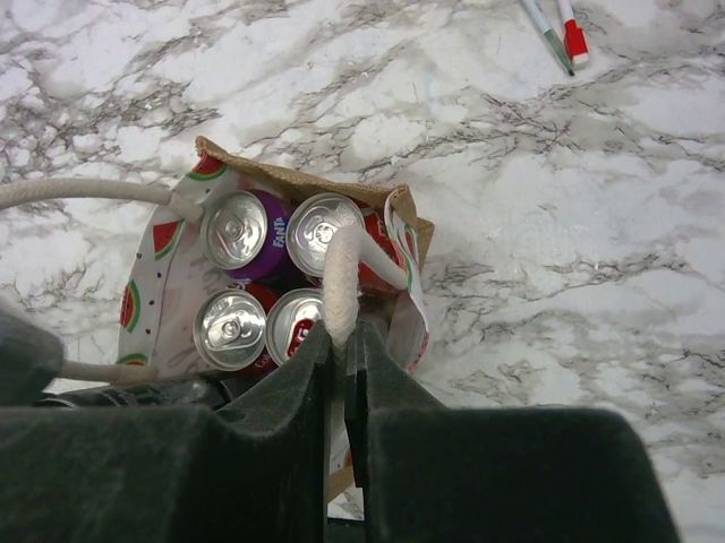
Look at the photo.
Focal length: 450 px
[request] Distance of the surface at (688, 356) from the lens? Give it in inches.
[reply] Estimated at 12.9 inches.
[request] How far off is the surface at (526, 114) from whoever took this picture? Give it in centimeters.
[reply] Depth: 37.9 centimeters.
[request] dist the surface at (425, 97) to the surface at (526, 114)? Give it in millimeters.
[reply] Close to 89 millimeters.
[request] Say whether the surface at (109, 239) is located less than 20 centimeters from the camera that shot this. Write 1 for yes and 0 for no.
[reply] 0
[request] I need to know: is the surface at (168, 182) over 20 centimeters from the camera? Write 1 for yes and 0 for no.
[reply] 1
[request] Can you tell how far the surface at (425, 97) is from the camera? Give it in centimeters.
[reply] Depth: 40.2 centimeters.
